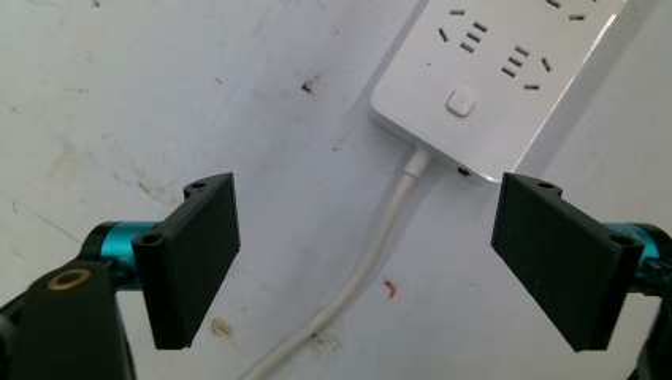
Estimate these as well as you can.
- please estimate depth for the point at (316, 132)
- 0.217 m
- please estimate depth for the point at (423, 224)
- 0.212 m
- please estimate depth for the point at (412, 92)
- 0.183 m
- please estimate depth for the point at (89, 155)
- 0.229 m
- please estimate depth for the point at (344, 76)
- 0.215 m
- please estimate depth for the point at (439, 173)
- 0.211 m
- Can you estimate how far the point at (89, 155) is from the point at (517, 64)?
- 0.268 m
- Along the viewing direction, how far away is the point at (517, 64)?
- 0.179 m
